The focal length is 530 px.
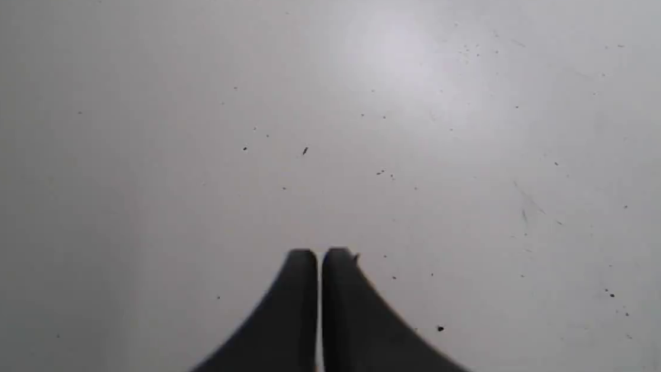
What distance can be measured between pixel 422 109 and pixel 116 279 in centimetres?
16.7

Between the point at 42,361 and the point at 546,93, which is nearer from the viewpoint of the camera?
the point at 42,361

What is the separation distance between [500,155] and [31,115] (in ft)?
0.748

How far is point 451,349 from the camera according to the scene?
9.96 inches

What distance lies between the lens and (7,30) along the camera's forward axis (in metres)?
0.248

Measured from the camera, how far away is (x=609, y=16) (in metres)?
0.302

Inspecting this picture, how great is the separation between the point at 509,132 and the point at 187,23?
0.569ft

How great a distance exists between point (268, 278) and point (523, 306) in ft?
0.402

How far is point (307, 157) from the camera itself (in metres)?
0.260

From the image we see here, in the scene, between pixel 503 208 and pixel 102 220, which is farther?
pixel 503 208

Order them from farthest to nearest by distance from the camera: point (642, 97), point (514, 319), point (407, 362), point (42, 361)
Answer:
point (642, 97)
point (514, 319)
point (42, 361)
point (407, 362)

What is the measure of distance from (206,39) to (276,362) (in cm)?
22.1

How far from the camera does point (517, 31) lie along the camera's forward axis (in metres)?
0.292

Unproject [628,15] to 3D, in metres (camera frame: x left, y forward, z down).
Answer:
(-0.168, 0.304, -0.097)

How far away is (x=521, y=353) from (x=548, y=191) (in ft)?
0.264

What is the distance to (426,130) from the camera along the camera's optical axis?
272 millimetres

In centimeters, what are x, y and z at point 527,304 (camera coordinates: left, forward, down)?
(-9.4, 26.3, 5.6)

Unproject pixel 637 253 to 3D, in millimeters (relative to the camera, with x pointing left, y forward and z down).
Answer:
(-153, 277, 33)

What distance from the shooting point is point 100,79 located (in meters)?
0.251

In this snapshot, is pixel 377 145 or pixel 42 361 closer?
pixel 42 361

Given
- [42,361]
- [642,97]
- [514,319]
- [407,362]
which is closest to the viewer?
[407,362]

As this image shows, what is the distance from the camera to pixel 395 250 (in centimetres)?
25.8

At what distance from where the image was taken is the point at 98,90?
0.250 metres
